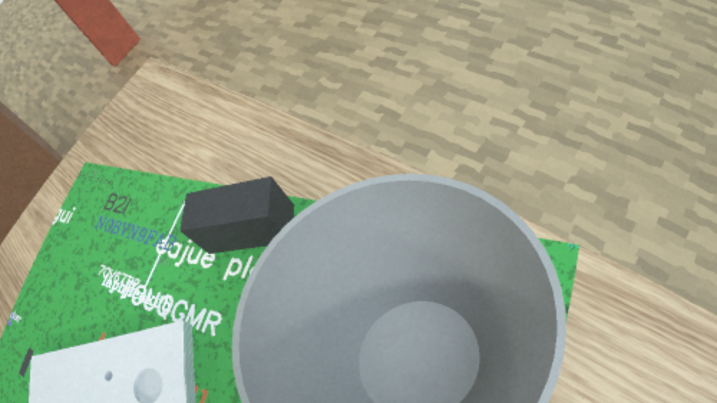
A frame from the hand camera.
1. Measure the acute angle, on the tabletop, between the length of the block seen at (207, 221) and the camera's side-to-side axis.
~1°
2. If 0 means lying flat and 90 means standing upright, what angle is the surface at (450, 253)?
~62°
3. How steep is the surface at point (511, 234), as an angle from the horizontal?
~73°
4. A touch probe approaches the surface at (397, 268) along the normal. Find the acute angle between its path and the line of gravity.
~61°
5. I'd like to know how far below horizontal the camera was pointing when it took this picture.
~56°
